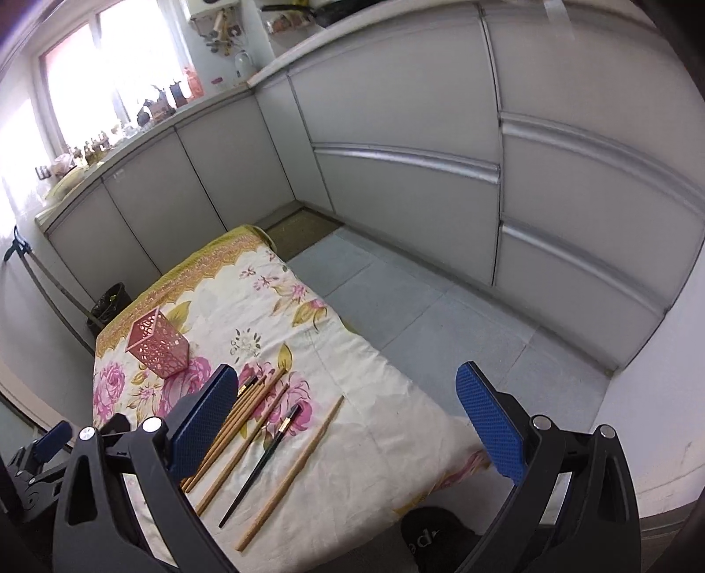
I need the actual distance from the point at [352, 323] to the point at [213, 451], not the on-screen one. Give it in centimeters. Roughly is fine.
Straight line: 57 centimeters.
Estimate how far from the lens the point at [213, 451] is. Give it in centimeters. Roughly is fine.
That's 28 centimeters.
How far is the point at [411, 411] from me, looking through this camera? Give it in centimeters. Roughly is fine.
The point at [411, 411] sits about 27 centimeters away.
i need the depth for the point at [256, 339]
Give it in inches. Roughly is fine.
About 16 inches from the camera.
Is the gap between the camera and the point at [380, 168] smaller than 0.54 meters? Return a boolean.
False
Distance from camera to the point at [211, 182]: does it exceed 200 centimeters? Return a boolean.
False
